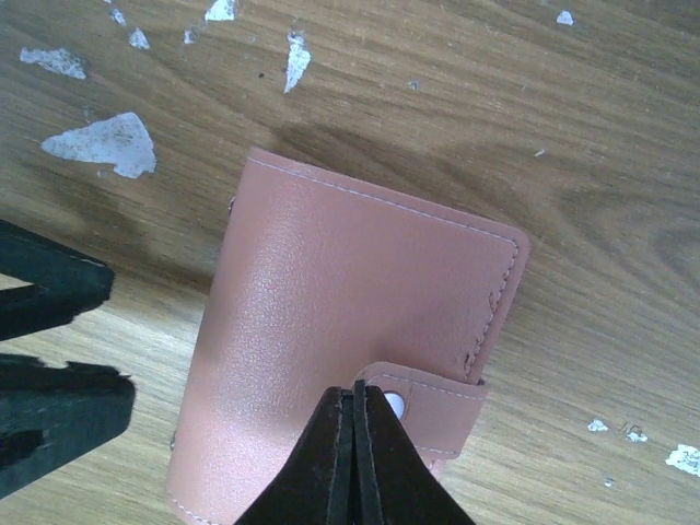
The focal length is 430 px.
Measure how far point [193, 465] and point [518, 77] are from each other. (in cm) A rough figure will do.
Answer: 14cm.
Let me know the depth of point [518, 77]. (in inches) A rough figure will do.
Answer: 4in.
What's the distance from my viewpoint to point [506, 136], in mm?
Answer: 117mm.
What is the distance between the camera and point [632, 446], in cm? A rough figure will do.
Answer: 13cm.
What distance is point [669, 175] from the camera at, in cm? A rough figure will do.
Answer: 12cm.
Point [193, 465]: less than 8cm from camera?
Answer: No.
